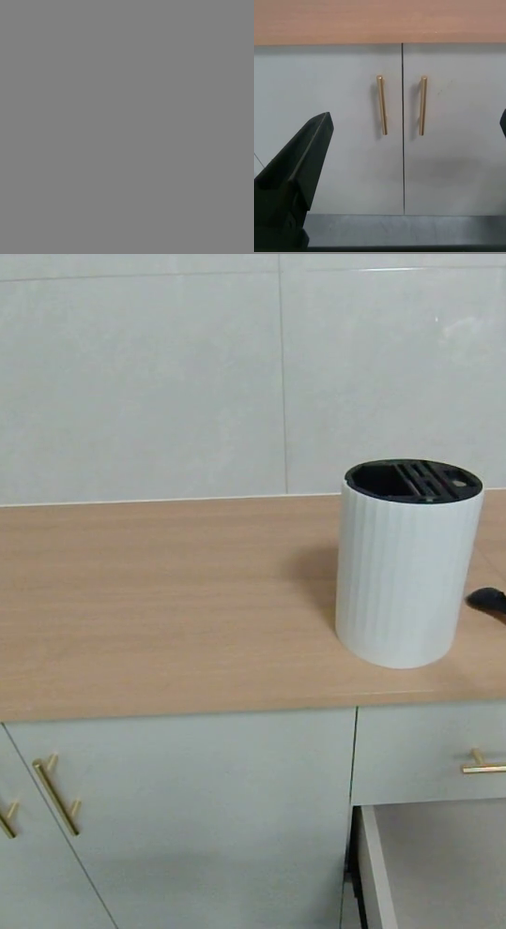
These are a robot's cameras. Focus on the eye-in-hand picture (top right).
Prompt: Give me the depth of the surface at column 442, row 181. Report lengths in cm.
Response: 63.7 cm.

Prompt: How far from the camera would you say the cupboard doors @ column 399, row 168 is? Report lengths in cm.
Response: 60.3 cm.

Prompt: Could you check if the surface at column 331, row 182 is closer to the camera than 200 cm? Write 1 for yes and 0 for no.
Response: 1

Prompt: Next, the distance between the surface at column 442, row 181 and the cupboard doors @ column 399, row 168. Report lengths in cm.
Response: 14.1 cm.

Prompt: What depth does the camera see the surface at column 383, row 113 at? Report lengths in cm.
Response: 42.4 cm.

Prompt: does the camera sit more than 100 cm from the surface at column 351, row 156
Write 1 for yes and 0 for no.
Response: 0

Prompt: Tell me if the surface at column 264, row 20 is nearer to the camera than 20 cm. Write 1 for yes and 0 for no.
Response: 0

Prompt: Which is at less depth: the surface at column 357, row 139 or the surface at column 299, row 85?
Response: The surface at column 299, row 85.

